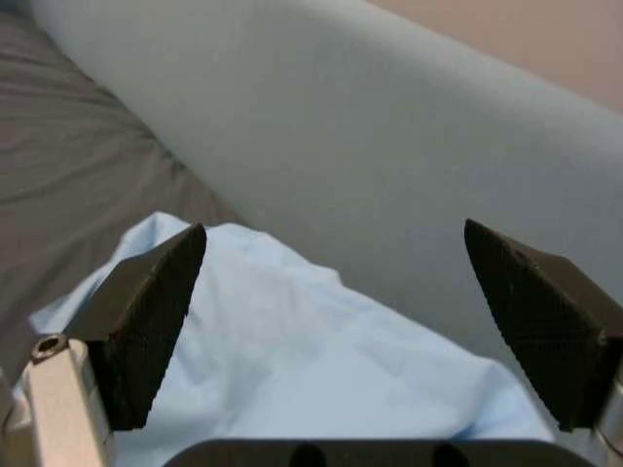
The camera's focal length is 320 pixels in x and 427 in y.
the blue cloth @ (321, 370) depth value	29.6 cm.
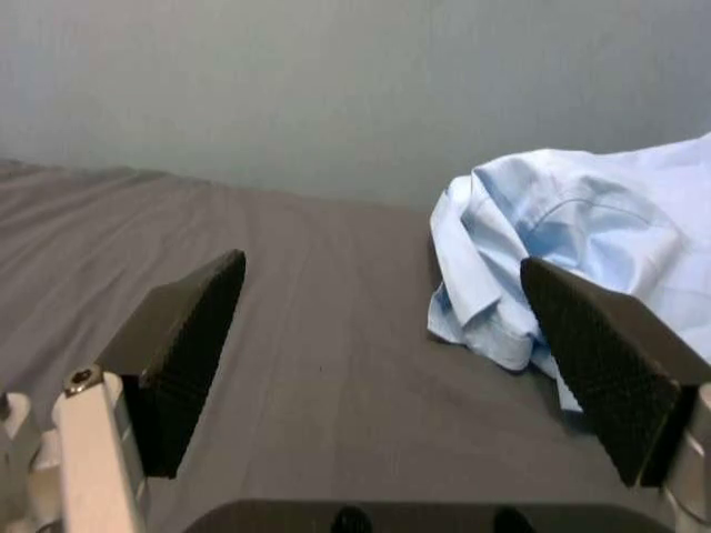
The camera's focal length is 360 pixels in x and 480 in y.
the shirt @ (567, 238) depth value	36.0 cm.
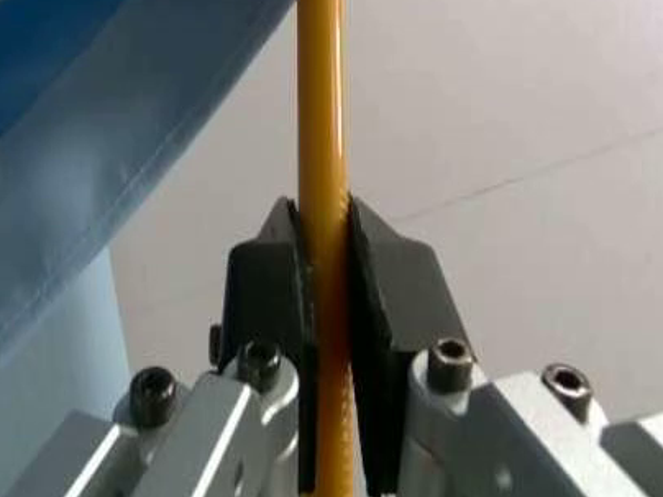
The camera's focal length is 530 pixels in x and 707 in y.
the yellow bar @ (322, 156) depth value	12.2 cm.
